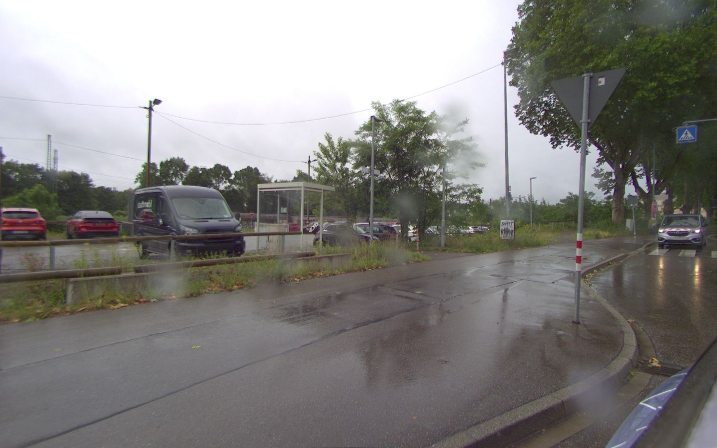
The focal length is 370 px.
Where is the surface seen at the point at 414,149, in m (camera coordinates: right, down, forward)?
(2.57, -2.87, 15.73)

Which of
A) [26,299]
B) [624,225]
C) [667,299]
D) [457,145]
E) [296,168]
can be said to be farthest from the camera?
[624,225]

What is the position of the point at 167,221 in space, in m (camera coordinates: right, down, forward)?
(-5.34, 0.04, 10.61)

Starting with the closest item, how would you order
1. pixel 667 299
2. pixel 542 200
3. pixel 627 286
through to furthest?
pixel 667 299, pixel 627 286, pixel 542 200

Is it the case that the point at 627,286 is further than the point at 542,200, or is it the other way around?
the point at 542,200

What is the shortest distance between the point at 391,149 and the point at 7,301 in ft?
42.8

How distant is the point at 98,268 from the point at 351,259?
232 inches

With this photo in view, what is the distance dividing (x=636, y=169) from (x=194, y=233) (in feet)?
151

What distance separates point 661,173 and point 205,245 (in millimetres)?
45304

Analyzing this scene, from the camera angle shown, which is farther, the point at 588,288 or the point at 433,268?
the point at 433,268

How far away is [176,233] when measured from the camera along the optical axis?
10.4 metres

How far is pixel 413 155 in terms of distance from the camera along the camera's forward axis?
651 inches

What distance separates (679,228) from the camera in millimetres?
18946

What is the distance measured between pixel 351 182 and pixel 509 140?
24.4ft

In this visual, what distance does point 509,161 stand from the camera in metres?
16.9

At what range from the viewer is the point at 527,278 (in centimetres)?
832

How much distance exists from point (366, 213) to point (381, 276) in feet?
33.9

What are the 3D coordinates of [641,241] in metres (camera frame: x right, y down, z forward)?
(16.56, 1.22, 21.38)

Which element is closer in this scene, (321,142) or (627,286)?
(627,286)

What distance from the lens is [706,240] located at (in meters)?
18.5

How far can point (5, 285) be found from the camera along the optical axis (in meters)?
5.82

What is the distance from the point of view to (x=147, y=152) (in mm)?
23833

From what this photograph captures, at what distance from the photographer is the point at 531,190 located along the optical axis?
152 feet
